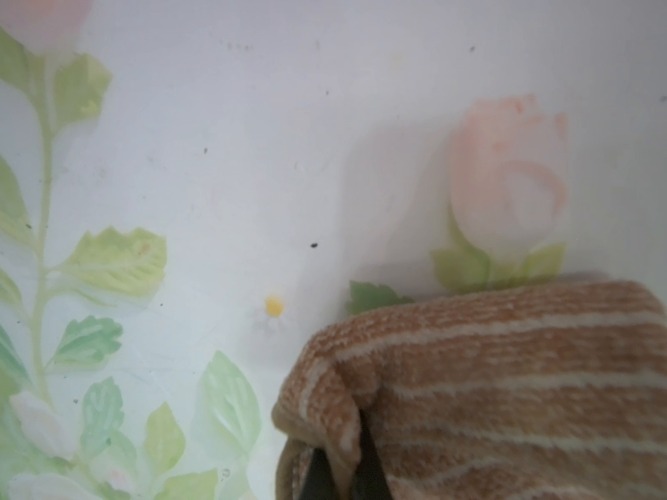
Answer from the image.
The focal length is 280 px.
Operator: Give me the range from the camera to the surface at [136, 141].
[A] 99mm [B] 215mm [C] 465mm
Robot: A
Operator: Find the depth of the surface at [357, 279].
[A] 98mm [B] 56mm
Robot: A
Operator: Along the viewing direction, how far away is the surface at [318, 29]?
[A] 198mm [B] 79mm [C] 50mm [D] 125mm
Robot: B
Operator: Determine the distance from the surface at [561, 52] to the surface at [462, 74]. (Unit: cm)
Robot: 2.4cm
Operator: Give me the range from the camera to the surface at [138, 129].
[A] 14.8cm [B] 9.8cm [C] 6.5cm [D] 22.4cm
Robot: B
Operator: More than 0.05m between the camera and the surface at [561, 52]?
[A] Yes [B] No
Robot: A
